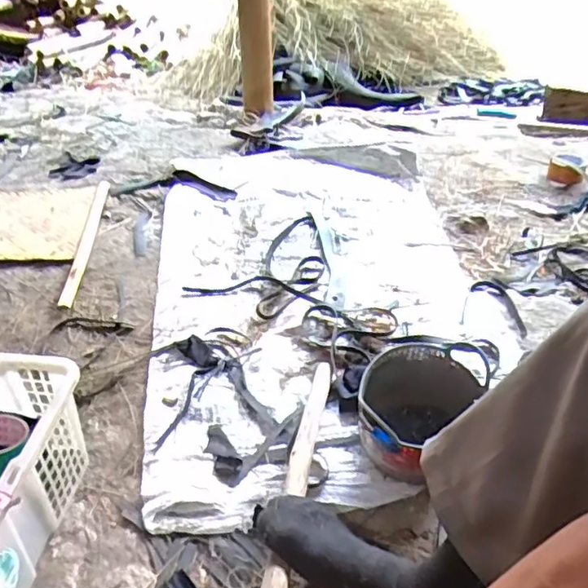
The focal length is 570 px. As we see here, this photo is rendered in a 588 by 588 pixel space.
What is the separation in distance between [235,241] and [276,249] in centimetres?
7.9

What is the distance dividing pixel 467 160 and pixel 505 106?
522mm

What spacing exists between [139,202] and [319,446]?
0.64m

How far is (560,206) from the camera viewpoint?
4.096 ft

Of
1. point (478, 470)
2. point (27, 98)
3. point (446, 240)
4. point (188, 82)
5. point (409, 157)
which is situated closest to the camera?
point (478, 470)

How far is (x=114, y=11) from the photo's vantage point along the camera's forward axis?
1.87m

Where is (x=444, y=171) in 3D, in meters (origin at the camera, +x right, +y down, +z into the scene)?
(0.352, -0.287, 1.337)

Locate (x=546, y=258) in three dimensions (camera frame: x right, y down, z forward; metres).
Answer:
(0.492, -0.070, 1.103)

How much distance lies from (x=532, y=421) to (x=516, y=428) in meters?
0.01

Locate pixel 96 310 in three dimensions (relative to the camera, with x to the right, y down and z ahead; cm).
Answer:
(-32.2, 2.7, 93.8)

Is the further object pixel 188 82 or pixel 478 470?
pixel 188 82

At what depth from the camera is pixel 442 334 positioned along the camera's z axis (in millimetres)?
863

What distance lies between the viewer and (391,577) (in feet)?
1.75

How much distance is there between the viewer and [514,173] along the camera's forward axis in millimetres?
1350

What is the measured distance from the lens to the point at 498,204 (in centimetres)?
123.8

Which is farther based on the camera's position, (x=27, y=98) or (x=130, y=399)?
(x=27, y=98)

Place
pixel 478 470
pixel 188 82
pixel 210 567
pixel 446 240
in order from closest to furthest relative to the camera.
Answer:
pixel 478 470
pixel 210 567
pixel 446 240
pixel 188 82

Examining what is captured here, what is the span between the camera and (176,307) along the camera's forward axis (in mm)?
938

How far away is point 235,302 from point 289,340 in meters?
0.13

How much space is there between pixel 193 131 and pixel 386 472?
0.89m

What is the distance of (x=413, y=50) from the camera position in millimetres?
1669

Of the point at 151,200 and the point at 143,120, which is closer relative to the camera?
the point at 151,200

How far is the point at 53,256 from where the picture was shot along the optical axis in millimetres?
1016
